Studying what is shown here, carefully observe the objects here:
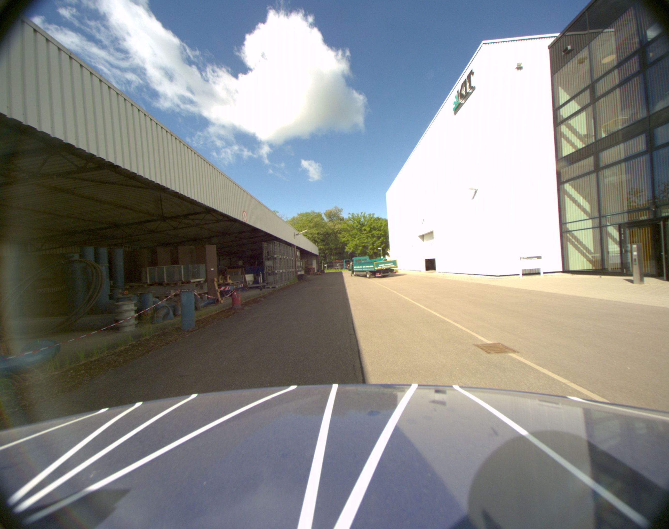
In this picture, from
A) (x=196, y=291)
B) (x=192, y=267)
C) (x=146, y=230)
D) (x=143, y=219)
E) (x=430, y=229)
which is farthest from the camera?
(x=430, y=229)

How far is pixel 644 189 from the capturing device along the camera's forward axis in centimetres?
1018

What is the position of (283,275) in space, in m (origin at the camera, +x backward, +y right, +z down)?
(-20.93, -4.63, 0.72)

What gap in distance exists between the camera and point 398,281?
20.3 metres

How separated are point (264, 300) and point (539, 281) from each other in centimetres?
1489

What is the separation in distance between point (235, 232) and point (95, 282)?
51.8ft

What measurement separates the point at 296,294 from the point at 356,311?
6257mm

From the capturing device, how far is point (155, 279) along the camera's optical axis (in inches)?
366

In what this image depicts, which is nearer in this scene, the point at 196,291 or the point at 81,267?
the point at 81,267

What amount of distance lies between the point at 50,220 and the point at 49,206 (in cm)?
243

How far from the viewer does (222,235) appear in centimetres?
2213

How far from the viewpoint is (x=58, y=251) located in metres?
16.0

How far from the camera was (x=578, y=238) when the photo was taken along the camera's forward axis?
1424cm

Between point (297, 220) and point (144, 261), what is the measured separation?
58748 millimetres

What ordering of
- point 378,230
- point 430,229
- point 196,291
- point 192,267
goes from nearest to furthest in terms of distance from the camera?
1. point 196,291
2. point 192,267
3. point 430,229
4. point 378,230

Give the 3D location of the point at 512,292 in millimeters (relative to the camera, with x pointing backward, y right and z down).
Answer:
(-10095, 7611, 1078)

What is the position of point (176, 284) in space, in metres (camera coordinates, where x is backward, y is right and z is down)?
(-9.06, -6.13, 0.65)

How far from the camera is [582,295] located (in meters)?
8.28

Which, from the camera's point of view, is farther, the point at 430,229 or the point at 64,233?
the point at 430,229

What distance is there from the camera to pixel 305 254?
5182 centimetres

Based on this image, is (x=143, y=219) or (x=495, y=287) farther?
(x=143, y=219)

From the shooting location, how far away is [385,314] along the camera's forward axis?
7844 mm

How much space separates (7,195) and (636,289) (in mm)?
23442
